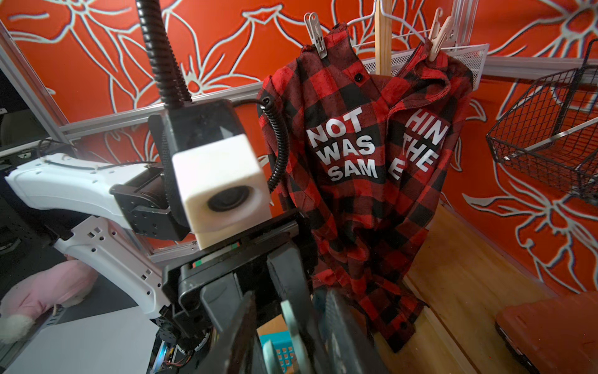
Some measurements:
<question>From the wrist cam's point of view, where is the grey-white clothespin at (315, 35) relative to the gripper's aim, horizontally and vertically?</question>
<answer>right by 1.2 inches; up by 5.1 inches</answer>
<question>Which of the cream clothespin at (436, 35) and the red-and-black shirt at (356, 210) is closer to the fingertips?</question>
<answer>the red-and-black shirt</answer>
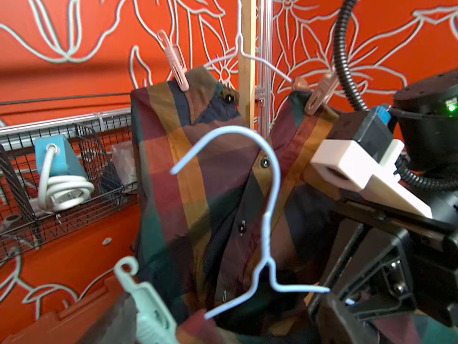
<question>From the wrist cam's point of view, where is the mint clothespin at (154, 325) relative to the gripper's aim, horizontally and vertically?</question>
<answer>left by 1.7 inches; down by 2.2 inches</answer>
